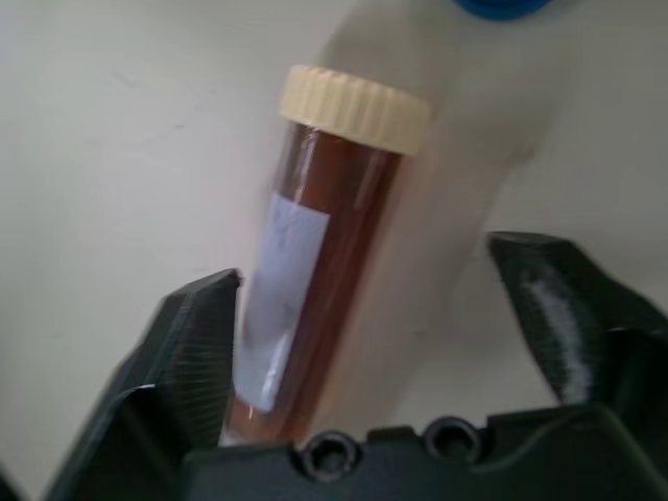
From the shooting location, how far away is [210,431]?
77 mm

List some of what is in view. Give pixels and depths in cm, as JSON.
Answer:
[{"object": "tube", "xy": [323, 282], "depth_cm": 9.6}]

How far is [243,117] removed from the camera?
0.123 meters

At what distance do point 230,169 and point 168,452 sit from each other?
0.083 m

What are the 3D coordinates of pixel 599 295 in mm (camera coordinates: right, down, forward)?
(45, 8, 67)

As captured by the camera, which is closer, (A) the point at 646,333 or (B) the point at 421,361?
(A) the point at 646,333

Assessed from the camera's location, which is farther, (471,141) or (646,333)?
(471,141)

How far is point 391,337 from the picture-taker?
11.5cm

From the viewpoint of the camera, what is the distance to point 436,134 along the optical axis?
0.104m

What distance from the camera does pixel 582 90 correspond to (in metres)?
0.094

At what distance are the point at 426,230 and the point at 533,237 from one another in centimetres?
2.8

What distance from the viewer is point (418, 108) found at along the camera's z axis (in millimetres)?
87

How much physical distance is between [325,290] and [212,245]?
53 millimetres

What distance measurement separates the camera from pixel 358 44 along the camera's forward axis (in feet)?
0.356

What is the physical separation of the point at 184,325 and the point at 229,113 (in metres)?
0.075

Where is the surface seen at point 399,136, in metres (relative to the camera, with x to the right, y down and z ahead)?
(0.015, -0.024, 0.086)

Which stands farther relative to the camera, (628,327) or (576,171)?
(576,171)

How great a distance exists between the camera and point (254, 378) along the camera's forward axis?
0.103 metres
